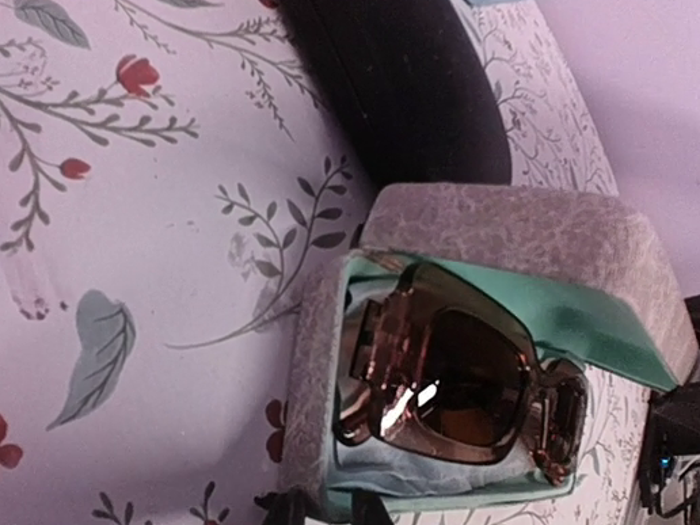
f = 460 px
Work out how far the point at column 217, row 247 is from the camera's viewpoint. Use centimeters.
Roughly 10.4 cm
Tell me the distance between the camera and the point at column 34, row 296. Use centimeters.
Roughly 7.2 cm
What depth does the camera see the point at column 261, row 309 at? Use centimeters.
Roughly 10.9 cm
Find the distance between the point at column 177, row 110 and the camera. Use centimeters.
Roughly 10.4 cm
distance from the point at column 261, row 309 to the point at column 217, row 247? Use centimeters.
Roughly 1.8 cm
How far is the point at column 316, row 72 located from the point at column 34, row 296? Use centimeters.
Roughly 10.7 cm
Which object, the point at column 259, row 60 or the point at column 560, row 124, has more distance to the camera?
The point at column 560, row 124
How far does the point at column 316, row 72 lie from the point of view of this shot? Use centimeters.
Roughly 14.0 cm
